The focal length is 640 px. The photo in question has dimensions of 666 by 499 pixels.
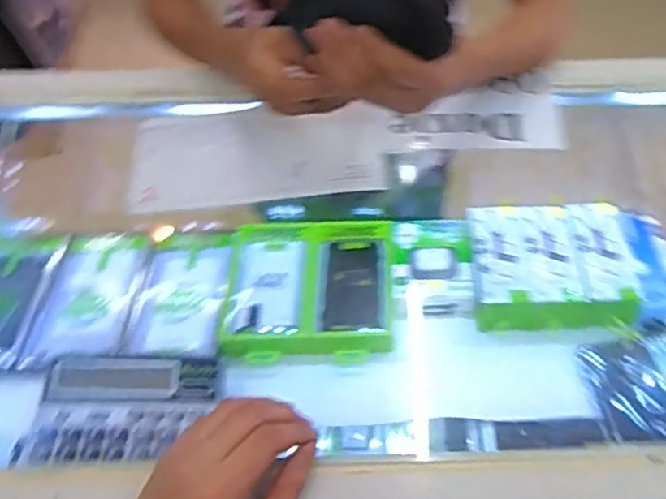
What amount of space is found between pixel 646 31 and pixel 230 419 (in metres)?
1.951

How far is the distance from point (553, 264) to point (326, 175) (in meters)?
0.332

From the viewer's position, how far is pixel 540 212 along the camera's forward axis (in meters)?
0.793

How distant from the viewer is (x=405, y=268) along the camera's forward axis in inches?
30.82

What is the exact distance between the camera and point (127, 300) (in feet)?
2.631

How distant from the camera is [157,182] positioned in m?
0.559

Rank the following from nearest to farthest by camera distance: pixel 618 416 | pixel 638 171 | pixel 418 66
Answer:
1. pixel 418 66
2. pixel 618 416
3. pixel 638 171

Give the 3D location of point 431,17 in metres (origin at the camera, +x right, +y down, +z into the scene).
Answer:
(0.064, -0.149, 0.409)

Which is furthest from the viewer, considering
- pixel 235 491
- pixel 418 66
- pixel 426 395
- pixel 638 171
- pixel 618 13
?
pixel 618 13

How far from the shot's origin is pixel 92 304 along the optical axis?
806 mm

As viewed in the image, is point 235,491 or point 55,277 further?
point 55,277

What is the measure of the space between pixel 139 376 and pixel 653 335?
57.3cm

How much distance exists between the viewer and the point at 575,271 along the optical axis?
729 millimetres

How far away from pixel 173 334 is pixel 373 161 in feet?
1.139

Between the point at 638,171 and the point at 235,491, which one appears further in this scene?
the point at 638,171

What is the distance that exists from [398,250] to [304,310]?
0.461 feet

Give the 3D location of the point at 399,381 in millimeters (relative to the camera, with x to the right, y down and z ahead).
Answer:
(78, 153, 742)

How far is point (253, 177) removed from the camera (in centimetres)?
56.1

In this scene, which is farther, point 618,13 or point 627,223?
point 618,13

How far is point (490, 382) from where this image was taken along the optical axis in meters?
0.734

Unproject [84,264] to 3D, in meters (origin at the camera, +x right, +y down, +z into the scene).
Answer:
(-0.309, 0.018, 0.847)

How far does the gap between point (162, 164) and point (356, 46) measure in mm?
224

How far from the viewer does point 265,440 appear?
395 mm
